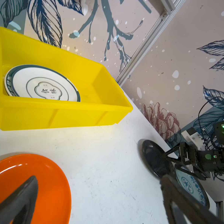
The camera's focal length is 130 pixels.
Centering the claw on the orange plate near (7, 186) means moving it 0.15 m to the left and 0.11 m down.
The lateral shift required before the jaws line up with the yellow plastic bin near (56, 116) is 0.10 m to the left.
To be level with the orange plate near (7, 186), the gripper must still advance 0.07 m.
